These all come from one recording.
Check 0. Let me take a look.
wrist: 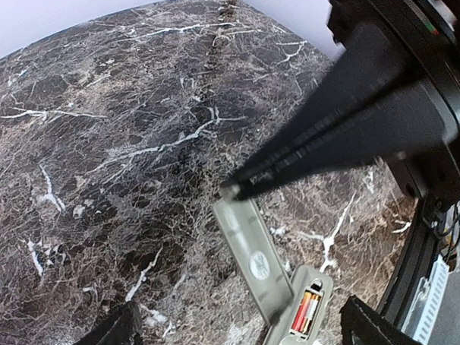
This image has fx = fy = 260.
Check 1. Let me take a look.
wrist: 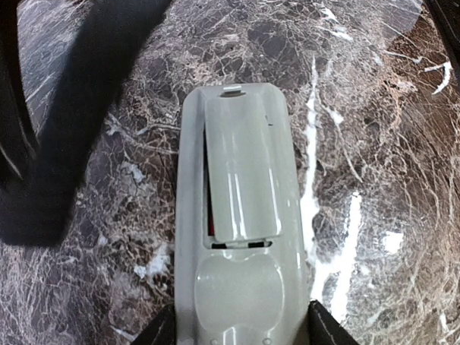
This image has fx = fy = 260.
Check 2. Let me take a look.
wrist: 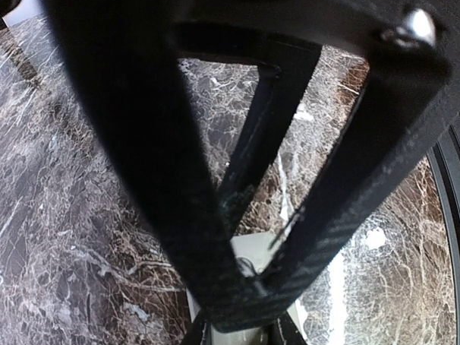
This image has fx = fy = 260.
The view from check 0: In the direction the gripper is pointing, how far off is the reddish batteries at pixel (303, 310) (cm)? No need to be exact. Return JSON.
{"estimate_cm": 10}
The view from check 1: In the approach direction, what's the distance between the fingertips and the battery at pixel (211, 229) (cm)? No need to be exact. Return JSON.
{"estimate_cm": 1}
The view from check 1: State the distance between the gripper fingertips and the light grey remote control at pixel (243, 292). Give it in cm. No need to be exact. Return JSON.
{"estimate_cm": 2}
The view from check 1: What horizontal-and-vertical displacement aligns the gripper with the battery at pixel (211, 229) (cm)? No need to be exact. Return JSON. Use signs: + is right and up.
{"right_cm": -1, "up_cm": 3}
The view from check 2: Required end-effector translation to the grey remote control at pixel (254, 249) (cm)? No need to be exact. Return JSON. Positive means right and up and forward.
{"right_cm": 1, "up_cm": 0, "forward_cm": 4}
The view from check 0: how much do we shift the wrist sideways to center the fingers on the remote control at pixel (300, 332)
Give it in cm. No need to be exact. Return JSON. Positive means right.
{"right_cm": 6}
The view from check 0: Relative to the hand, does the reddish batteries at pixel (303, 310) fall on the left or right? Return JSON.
{"estimate": "right"}
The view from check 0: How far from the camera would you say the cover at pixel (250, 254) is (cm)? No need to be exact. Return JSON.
{"estimate_cm": 10}
